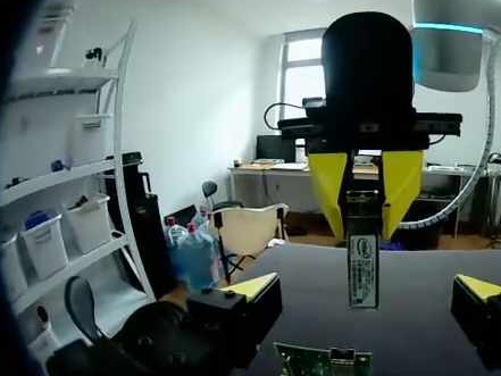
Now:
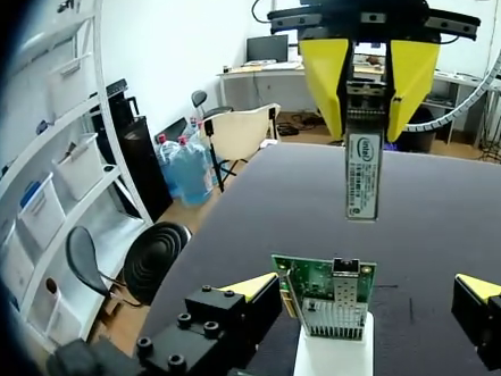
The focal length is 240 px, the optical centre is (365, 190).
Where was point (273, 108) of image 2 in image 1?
[281, 208]
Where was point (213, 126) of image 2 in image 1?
[222, 219]
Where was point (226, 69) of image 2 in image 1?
[237, 164]
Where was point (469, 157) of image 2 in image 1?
[476, 247]
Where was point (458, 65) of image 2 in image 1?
[458, 156]
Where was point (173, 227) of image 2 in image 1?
[176, 308]
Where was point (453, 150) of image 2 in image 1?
[461, 242]
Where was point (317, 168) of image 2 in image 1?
[323, 268]
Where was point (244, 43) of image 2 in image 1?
[254, 140]
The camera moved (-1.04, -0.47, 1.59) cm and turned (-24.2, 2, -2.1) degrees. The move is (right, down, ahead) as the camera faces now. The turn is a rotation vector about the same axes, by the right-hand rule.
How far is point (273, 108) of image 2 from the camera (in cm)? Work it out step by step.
Same point in image 1: (281, 208)
Lens distortion: too large to triangulate
Estimated depth: about 123.4 cm
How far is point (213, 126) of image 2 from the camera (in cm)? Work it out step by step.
Same point in image 1: (222, 219)
Lens distortion: too large to triangulate
Estimated depth: about 106.6 cm
